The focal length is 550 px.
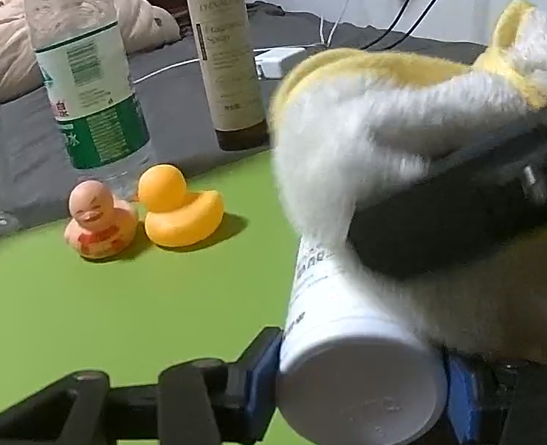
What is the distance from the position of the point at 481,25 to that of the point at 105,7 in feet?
1.68

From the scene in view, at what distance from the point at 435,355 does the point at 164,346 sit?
0.13m

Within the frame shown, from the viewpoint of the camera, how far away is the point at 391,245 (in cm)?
10.3

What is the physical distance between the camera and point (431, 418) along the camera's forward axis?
0.406ft

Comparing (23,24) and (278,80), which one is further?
(23,24)

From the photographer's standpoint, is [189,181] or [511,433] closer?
[511,433]

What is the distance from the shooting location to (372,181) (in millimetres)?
109

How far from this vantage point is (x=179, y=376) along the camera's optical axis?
0.10 metres

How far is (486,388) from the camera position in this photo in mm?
97

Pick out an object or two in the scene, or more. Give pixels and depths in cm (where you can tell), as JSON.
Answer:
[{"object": "white pill bottle", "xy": [352, 362], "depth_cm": 12.0}, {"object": "brown spray bottle", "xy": [224, 30], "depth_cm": 39.1}, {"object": "water bottle", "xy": [82, 80]}]

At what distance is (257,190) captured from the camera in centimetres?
34.8

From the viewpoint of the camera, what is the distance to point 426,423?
125mm

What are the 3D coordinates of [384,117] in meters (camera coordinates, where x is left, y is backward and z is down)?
(-0.022, -0.109, -0.021)

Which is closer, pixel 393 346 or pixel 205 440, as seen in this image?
pixel 205 440

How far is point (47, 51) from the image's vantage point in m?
0.33

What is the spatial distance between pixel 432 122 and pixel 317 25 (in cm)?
101.2

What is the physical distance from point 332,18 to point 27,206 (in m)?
0.90

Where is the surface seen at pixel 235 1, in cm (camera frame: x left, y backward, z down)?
(3.3, -38.8, -16.4)
